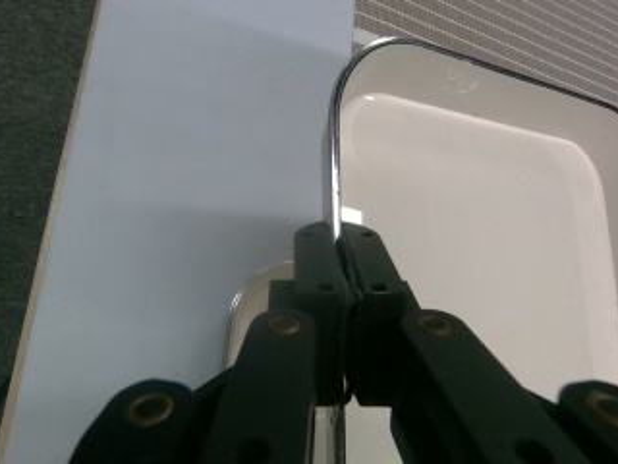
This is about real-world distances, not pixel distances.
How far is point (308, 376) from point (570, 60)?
405mm

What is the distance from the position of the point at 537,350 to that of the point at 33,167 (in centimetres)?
83.9

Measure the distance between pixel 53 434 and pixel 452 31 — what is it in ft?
1.109

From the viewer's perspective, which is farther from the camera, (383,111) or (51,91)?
(51,91)

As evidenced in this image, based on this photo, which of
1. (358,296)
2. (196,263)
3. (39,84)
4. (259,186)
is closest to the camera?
(358,296)

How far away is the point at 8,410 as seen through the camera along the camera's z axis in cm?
16.4

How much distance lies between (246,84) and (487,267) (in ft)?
0.505

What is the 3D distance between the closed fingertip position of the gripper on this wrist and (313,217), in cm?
11.8

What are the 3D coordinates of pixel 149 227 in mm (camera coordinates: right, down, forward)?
(-75, -2, 194)

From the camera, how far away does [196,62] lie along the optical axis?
0.218 metres

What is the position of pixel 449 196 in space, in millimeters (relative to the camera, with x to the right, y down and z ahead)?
(59, -15, 179)

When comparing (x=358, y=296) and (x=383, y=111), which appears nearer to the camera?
(x=358, y=296)

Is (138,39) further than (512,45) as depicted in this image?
No

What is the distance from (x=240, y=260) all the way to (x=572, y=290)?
15.5cm

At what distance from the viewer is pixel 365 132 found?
0.561ft

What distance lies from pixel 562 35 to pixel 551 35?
0.016 m

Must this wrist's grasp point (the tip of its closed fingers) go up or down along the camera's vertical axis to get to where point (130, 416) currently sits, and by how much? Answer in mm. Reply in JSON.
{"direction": "down", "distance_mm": 17}

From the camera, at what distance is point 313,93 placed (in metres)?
0.246

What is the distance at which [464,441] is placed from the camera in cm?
5.3

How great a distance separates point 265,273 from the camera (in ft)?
0.631

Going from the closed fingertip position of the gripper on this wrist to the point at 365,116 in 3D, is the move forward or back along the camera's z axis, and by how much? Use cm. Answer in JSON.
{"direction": "forward", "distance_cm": 5.8}

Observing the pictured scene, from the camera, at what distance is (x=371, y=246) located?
96mm

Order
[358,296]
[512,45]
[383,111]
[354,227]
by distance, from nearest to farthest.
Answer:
1. [358,296]
2. [354,227]
3. [383,111]
4. [512,45]

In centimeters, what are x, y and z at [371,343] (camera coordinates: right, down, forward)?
(1.2, 2.1, 8.1)

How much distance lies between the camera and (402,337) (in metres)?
0.072

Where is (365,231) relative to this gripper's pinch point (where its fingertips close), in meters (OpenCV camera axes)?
(0.009, -0.008, -0.008)

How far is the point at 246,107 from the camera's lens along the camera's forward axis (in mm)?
226
